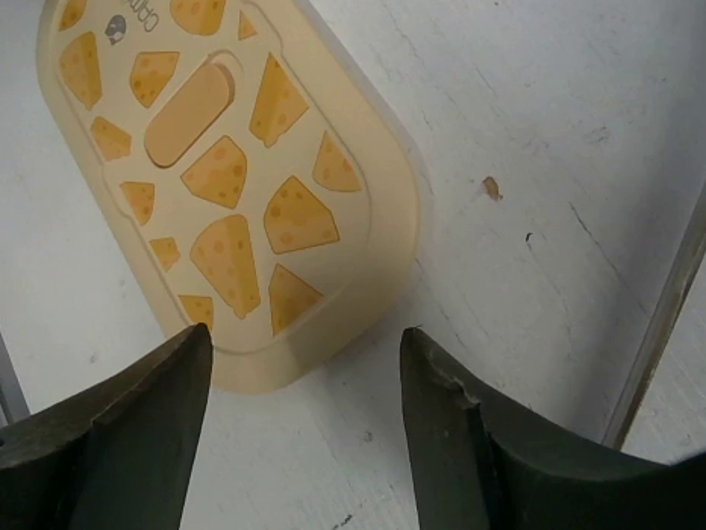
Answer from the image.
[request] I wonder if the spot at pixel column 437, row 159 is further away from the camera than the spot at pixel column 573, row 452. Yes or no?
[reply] Yes
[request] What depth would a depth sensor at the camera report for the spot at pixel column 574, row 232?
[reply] About 15.3 cm
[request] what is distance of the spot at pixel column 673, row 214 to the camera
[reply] About 14.3 cm
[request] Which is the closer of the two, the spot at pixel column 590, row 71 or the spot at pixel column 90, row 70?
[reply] The spot at pixel column 590, row 71
